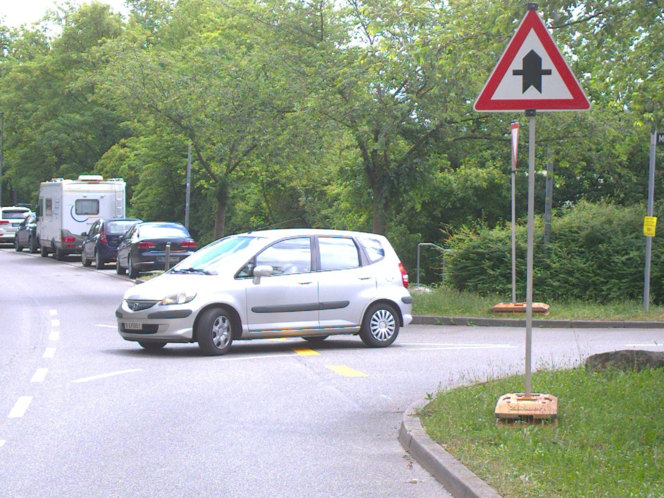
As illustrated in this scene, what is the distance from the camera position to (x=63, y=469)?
1035 cm

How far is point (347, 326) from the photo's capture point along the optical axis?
801 inches

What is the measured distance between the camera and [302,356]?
19571mm

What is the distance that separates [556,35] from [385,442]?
313cm

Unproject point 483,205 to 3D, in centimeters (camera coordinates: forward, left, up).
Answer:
(3632, -336, 97)

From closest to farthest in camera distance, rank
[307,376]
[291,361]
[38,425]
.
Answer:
[38,425]
[307,376]
[291,361]

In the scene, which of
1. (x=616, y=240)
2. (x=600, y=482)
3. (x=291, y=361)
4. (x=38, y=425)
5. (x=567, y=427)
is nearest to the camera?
(x=600, y=482)

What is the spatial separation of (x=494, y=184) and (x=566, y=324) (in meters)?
11.3

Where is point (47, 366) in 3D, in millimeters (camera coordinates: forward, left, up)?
(18076, 3151, -1296)

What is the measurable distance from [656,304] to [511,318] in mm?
2378

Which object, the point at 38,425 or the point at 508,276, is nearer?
the point at 38,425

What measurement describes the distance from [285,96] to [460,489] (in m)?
19.9

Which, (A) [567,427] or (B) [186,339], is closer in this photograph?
(A) [567,427]

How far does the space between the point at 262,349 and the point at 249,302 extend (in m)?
1.42

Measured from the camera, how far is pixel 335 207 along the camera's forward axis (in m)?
43.8

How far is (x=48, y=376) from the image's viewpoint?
16.9m

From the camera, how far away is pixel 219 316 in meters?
19.4

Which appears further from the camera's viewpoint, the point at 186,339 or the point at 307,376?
the point at 186,339

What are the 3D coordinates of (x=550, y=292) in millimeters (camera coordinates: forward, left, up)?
(29893, -3979, -790)

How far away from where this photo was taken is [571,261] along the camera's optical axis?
98.0 feet

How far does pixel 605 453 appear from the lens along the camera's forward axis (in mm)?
9587

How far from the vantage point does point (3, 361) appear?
18.5 meters

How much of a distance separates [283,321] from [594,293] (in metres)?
10.9
